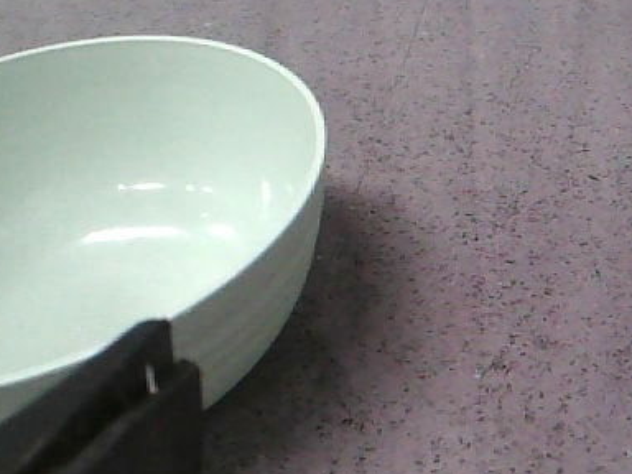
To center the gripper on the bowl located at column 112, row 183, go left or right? left
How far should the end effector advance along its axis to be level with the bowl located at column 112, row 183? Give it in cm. 25.2
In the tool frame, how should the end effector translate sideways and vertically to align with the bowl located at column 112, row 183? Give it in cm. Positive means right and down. (-15.4, 7.8)
